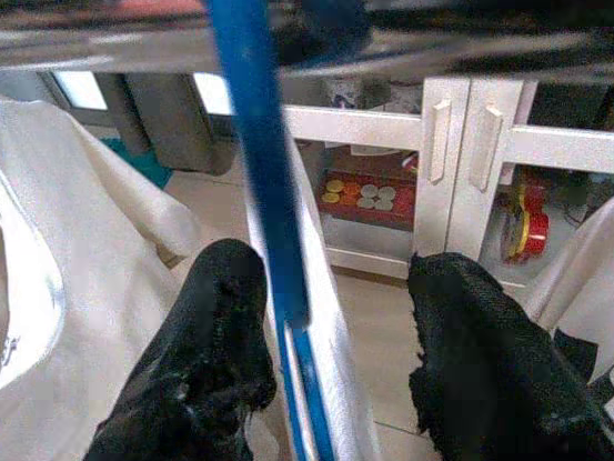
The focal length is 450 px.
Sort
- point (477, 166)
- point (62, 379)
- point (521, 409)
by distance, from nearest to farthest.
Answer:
point (521, 409), point (62, 379), point (477, 166)

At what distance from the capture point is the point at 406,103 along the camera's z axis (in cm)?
70.7

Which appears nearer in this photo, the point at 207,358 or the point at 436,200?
the point at 207,358

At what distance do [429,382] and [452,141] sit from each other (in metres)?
0.637

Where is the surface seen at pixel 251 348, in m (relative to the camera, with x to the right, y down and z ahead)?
(-0.009, 0.020, 0.076)

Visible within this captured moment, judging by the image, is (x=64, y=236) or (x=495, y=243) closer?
(x=64, y=236)

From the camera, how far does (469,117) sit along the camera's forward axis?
24.97 inches

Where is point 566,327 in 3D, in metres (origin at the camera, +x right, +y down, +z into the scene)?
(0.158, 0.059, 0.279)

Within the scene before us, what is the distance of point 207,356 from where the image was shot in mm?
64

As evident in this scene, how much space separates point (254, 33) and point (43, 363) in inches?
7.99

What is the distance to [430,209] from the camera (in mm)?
816

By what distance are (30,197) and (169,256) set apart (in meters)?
0.150

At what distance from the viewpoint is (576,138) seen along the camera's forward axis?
24.37 inches

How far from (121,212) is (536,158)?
586mm

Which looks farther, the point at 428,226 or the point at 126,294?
the point at 428,226

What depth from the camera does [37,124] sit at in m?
0.278

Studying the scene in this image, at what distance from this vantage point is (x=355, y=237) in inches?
41.65

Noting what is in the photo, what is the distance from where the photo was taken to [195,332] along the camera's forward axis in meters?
0.067

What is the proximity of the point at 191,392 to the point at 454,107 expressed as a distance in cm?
64.0

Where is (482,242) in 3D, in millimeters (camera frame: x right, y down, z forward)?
(351, 24, 911)

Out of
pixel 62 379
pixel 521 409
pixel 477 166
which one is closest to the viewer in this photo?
pixel 521 409

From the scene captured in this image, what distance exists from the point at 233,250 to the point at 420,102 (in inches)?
25.83

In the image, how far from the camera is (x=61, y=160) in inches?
11.09
